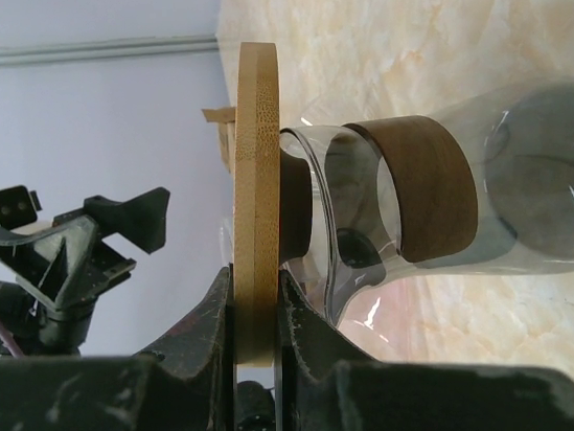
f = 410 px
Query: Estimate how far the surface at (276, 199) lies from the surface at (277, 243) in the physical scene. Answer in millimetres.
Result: approximately 12 millimetres
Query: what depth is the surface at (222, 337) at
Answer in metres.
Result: approximately 0.086 metres
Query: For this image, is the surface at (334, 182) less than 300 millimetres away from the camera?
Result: yes
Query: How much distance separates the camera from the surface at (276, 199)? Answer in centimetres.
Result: approximately 10.9 centimetres
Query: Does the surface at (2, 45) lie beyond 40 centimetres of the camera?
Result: yes
